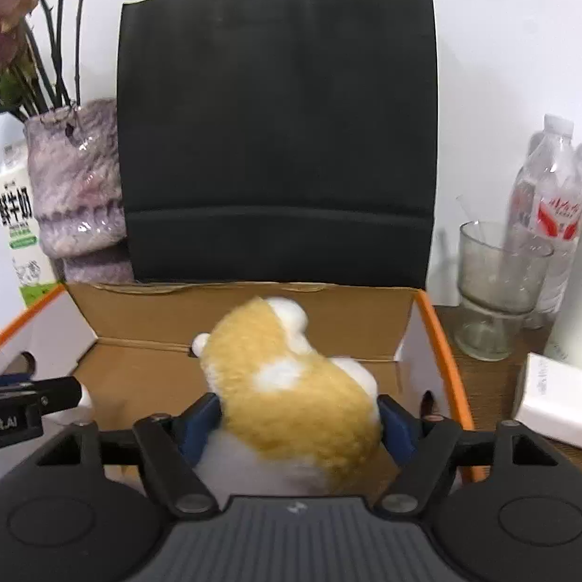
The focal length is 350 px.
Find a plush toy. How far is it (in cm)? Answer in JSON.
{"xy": [298, 429], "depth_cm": 11.1}
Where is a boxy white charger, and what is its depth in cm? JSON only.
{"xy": [570, 405], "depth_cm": 19.1}
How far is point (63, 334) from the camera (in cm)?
28.1
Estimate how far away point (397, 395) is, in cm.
25.3
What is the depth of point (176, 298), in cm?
28.2
